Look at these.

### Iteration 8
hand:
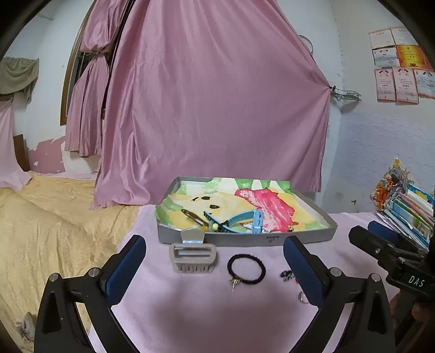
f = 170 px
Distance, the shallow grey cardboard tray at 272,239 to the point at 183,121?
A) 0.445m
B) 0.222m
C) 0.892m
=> C)
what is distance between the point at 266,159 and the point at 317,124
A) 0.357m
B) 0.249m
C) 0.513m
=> C)

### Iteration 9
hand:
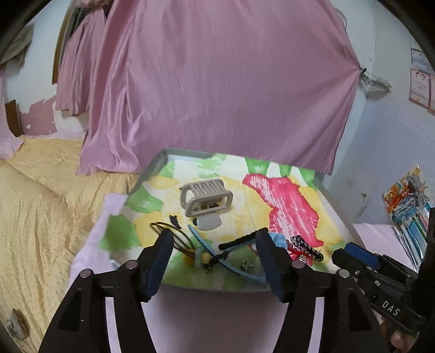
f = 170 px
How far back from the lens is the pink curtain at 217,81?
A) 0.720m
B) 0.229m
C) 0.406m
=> A)
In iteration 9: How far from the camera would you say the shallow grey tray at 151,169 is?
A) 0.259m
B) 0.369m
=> A)
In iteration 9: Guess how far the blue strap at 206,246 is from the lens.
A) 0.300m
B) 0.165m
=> B)
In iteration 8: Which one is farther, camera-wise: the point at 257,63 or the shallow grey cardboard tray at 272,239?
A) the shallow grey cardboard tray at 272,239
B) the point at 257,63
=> B)
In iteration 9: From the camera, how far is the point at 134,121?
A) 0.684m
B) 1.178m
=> A)
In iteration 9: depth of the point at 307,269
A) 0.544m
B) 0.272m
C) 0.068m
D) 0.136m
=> C)
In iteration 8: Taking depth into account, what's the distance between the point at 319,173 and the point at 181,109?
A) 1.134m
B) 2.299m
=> A)
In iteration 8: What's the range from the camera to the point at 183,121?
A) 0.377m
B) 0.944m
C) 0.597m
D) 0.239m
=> B)
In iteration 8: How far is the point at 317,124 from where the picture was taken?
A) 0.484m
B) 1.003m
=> B)
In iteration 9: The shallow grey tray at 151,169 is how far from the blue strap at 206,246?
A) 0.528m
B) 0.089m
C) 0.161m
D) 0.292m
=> C)
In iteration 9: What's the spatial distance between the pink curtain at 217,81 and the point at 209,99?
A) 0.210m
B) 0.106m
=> B)
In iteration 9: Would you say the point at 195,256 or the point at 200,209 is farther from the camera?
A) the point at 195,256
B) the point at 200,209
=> B)
